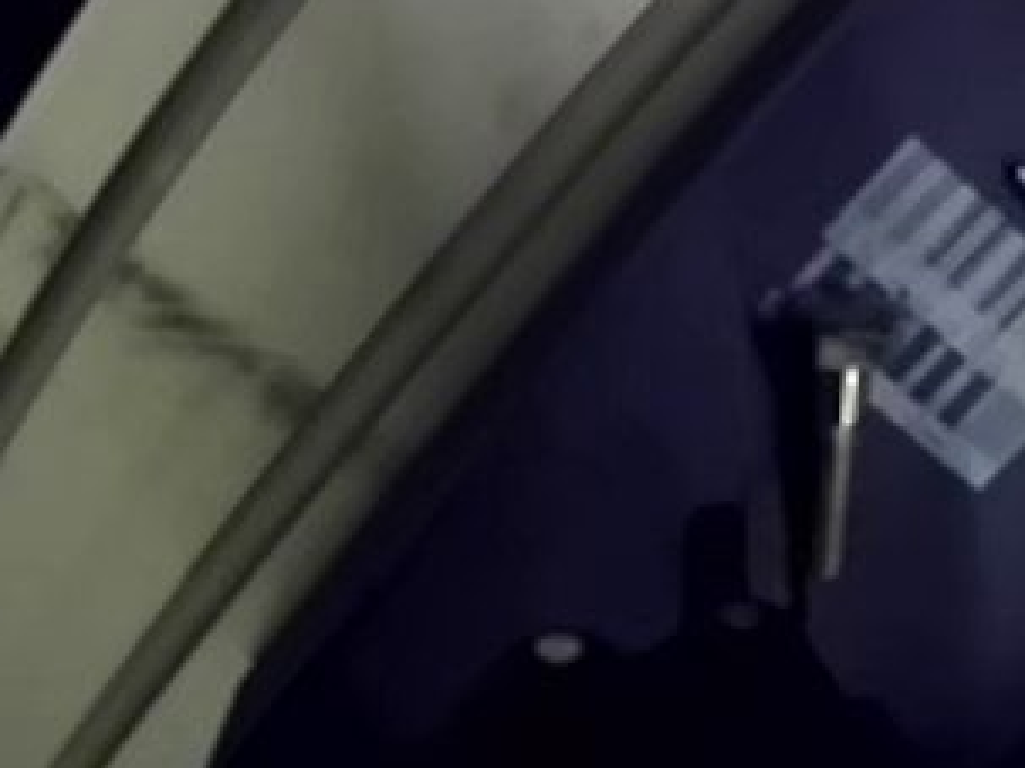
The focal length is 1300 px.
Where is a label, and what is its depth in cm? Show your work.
Pixel: (1006, 336)
Edges: (871, 390), (1021, 235)
Size in pixels = √((1021 - 871)² + (390 - 235)²) = 216 px
Real size ≈ 3.4 cm
Distance from the camera = focal length · real size / size in pixels = 1300 · 3.4 / 216 = 20.5 cm
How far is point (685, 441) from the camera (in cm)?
20.7
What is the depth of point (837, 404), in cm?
19.3
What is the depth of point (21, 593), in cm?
21.7
